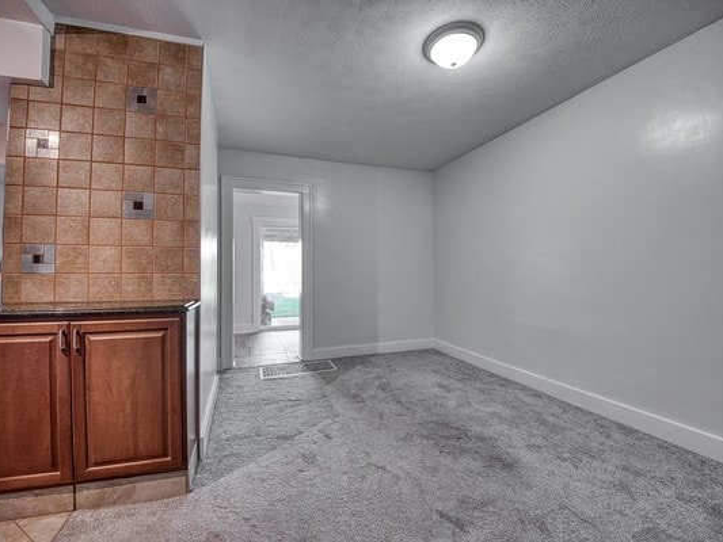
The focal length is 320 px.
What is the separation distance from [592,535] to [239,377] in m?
2.83

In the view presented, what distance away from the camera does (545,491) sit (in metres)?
1.57

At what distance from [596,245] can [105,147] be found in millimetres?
3287

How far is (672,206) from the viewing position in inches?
80.3

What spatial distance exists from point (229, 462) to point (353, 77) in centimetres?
259

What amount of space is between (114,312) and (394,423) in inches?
71.4

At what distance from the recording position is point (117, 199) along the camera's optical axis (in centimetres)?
170

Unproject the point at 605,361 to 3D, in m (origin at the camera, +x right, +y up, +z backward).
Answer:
(1.76, -0.66, -2.39)

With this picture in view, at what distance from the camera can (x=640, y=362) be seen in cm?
220

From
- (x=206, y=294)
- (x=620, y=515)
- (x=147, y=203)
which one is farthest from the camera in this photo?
(x=206, y=294)

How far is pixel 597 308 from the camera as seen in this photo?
2.45 metres

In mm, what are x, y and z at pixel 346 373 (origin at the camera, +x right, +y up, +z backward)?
(-166, -1060, -3281)

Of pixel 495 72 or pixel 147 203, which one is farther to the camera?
pixel 495 72

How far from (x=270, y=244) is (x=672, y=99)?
20.0 ft

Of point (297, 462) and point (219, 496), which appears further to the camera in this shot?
point (297, 462)

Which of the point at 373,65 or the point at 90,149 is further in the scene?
the point at 373,65

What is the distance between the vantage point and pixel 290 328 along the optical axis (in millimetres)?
5899

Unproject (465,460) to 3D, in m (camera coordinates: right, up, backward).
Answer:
(0.58, -1.06, -1.81)

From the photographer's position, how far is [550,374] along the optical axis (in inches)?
110

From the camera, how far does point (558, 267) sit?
2.73 meters

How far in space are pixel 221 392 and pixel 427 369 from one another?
207cm

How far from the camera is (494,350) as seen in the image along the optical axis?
336 centimetres

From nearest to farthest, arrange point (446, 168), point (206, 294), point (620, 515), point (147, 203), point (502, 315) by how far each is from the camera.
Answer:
point (620, 515)
point (147, 203)
point (206, 294)
point (502, 315)
point (446, 168)
